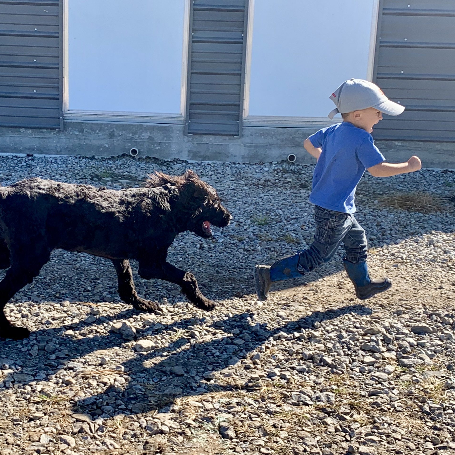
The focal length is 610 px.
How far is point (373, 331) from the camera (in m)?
4.83
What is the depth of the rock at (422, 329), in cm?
487.1
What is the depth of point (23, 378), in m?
4.11
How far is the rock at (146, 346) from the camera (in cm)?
461.3
